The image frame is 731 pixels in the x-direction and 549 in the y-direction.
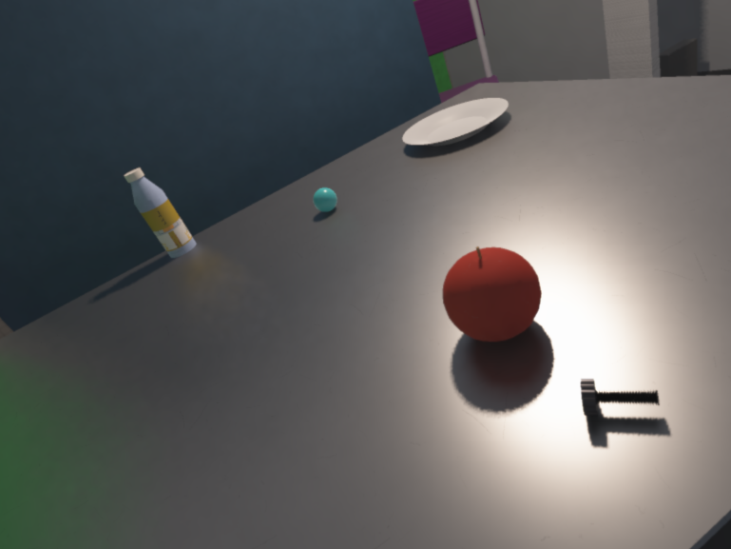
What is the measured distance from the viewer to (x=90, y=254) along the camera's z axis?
107.4 cm

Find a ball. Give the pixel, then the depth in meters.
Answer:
[325, 200], 0.766 meters

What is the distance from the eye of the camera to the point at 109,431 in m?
0.497

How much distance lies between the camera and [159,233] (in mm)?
861

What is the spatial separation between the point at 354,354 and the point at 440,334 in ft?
0.283

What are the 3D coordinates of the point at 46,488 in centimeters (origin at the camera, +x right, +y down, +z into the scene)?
(-31.1, 20.9, 45.7)

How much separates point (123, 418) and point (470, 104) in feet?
2.669

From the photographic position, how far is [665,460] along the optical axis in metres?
0.269

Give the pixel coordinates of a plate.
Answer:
(455, 122)

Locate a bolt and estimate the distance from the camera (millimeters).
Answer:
(597, 398), 301 millimeters

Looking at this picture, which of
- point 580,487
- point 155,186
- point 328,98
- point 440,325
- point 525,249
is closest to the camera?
point 580,487

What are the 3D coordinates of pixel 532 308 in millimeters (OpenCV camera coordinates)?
(130, 27, 362)

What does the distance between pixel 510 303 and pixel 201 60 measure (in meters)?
0.975

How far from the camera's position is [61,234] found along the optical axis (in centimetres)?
103.6

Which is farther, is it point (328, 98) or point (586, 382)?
point (328, 98)

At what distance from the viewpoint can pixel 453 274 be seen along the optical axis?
380mm

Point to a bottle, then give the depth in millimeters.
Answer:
(160,215), 845 millimeters

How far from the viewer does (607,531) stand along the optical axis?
0.821ft

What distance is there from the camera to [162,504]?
384mm

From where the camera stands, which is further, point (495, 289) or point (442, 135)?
point (442, 135)

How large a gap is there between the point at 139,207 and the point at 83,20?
427 mm
